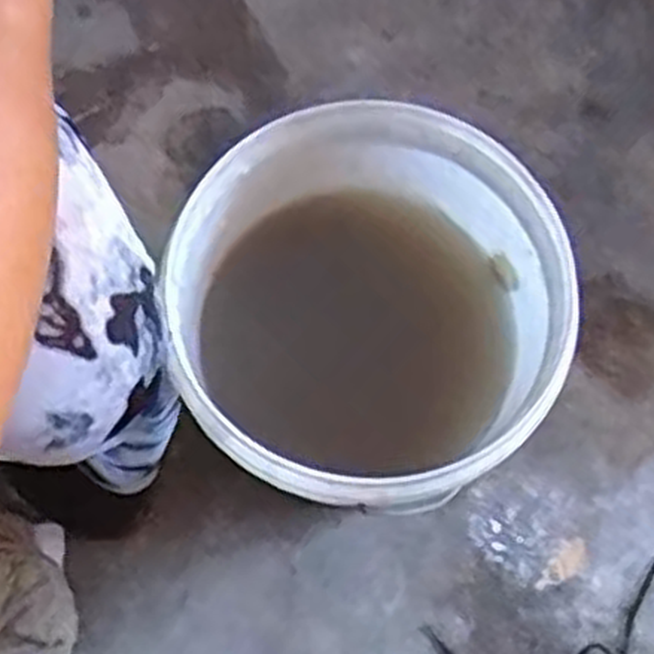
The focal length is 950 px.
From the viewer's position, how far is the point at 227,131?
896 millimetres

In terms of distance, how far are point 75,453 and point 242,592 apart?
43.9cm

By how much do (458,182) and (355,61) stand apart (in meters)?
0.280

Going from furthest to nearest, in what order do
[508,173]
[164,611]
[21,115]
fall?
[164,611] → [508,173] → [21,115]

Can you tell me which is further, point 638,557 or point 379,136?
point 638,557

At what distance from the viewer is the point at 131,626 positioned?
752 millimetres

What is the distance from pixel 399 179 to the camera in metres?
0.697

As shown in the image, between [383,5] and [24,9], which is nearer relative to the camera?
[24,9]

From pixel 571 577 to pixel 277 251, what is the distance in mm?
380

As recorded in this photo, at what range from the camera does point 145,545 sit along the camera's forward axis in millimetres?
761

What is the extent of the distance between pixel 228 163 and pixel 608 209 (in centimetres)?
40.2

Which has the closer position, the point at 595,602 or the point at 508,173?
the point at 508,173

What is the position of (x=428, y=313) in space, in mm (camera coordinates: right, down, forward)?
(87, -11, 824)

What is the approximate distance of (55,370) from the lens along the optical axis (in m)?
0.322

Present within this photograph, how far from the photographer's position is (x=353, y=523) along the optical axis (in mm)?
771

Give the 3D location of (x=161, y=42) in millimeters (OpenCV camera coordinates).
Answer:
(-158, -271, 903)

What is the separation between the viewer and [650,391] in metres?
0.831

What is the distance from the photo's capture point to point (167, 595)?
0.759 m

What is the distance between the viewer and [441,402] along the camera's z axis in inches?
32.89

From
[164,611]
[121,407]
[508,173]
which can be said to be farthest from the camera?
[164,611]

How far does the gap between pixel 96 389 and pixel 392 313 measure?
0.526 metres

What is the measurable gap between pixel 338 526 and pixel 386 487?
225 mm

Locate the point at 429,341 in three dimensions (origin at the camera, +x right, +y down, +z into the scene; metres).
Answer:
(0.089, 0.013, 0.831)
